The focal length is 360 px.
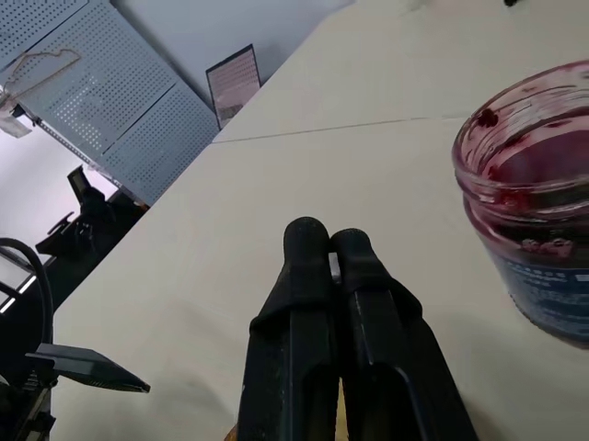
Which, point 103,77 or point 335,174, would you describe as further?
point 103,77

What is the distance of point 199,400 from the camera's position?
233 mm

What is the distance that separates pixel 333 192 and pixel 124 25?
1.388 m

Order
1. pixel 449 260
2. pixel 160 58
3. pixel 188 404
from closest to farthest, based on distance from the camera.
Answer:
pixel 449 260 < pixel 188 404 < pixel 160 58

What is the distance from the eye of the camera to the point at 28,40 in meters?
1.166

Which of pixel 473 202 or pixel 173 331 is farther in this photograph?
pixel 173 331

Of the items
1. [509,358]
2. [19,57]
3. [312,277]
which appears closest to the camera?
[312,277]

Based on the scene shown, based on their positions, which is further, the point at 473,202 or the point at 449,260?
the point at 449,260

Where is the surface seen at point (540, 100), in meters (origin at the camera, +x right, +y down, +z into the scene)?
(0.078, -0.037, 0.112)

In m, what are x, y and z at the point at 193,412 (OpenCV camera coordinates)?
(-0.062, 0.122, 0.228)

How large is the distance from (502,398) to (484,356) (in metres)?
0.017

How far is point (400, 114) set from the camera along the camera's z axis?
1.020ft

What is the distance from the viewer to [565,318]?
0.120 m

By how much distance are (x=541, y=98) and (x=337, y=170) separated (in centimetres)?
20.6

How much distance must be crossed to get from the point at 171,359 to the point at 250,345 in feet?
0.815

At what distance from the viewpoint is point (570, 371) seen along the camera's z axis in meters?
0.126

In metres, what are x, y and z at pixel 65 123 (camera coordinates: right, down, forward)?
(-0.794, -0.343, 1.265)

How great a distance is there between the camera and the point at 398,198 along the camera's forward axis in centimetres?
24.0

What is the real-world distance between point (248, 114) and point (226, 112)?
566 millimetres

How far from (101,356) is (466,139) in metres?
0.207

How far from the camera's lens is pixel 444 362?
2.44 inches

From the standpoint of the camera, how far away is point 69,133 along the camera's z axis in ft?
4.192

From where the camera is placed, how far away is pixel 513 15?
307 millimetres
